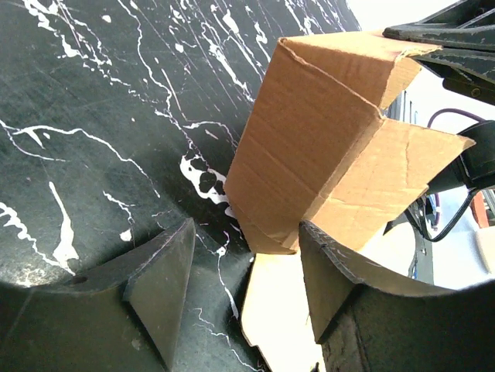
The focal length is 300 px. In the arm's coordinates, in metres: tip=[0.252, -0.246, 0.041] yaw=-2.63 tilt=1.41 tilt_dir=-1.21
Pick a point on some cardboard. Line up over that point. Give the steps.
Cardboard: at (320, 158)
Spot straight below the gripper: (203, 243)
Gap right in the picture ≈ 0.000 m
Gap up in the picture ≈ 0.018 m
Picture right, in the arm's axes = (cos(yaw), sin(yaw)) = (cos(-2.63), sin(-2.63)) = (-0.872, -0.490)
Picture up, in the arm's axes = (-sin(yaw), cos(yaw)) = (0.490, -0.872)
Move = gap right * picture right + gap up * picture up = 0.000 * (-0.872, -0.490) + 0.018 * (0.490, -0.872) = (0.009, -0.016) m
Target = tip + move = (0.252, -0.246) + (0.009, -0.016) = (0.261, -0.262) m
Distance to move = sqrt(0.009^2 + (-0.016)^2) = 0.018 m
Lined up to begin with (within 0.02 m)? 0.018 < 0.02, so yes
